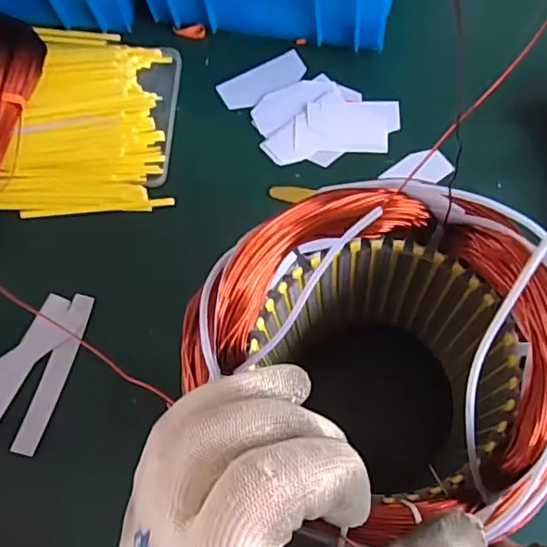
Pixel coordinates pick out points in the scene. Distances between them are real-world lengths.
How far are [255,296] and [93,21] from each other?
36.0 centimetres

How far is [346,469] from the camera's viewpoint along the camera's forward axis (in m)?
0.131

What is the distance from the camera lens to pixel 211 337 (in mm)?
189

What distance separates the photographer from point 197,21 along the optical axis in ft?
1.523

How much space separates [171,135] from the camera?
1.424 ft

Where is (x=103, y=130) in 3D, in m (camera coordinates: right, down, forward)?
(-0.118, -0.099, 0.422)

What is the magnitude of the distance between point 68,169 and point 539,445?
366 mm

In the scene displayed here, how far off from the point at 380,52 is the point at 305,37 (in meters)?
0.060

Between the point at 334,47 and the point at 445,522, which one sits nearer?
the point at 445,522

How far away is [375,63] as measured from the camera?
442mm

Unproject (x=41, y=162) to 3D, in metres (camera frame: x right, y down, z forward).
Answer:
(-0.159, -0.074, 0.416)

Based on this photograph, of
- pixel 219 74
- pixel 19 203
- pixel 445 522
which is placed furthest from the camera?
pixel 219 74

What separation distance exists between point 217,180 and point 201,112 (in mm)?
61

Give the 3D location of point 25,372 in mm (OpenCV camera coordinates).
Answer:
(-162, 70, 377)

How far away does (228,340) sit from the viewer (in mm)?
195

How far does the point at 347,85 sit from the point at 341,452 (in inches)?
14.19

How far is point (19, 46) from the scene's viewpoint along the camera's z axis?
449mm

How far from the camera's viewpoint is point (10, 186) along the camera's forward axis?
0.410 metres

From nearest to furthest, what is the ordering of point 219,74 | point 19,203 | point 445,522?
1. point 445,522
2. point 19,203
3. point 219,74

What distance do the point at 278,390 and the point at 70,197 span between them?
0.299 m

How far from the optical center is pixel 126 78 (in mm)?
448

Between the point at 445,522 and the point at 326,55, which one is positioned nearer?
the point at 445,522
